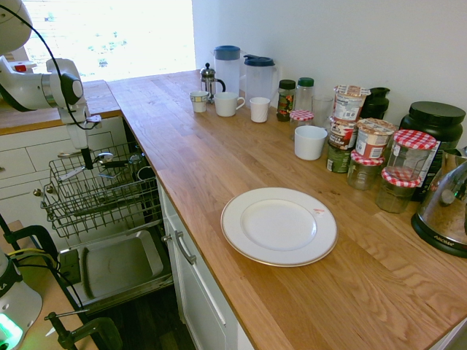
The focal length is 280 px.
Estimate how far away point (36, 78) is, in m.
0.75
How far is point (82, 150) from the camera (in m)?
0.94
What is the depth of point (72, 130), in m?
0.84
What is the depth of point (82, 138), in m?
0.85
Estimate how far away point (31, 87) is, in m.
0.74
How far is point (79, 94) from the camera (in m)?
0.82
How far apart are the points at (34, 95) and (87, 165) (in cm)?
28.7
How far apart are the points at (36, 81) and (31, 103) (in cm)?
6.1
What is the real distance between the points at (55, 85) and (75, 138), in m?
0.16
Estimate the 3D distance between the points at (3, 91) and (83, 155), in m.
0.29
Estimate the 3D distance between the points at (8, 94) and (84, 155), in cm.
27.6
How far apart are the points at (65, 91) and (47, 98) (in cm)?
4.8
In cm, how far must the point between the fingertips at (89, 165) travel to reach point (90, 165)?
1.2
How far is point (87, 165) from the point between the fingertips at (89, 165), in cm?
1.4
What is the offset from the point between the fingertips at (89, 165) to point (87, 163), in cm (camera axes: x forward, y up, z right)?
-1.5, 0.7, 0.3
